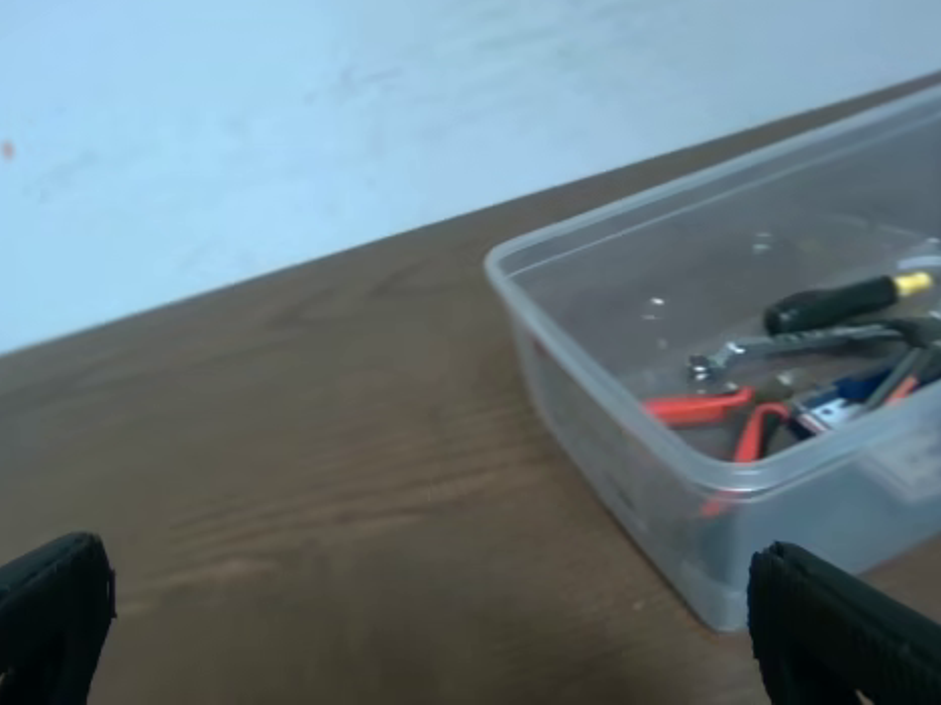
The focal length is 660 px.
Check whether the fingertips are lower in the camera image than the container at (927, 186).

yes

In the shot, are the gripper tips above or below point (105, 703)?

above

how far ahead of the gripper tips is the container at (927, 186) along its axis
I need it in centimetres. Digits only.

33.0

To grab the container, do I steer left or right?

right

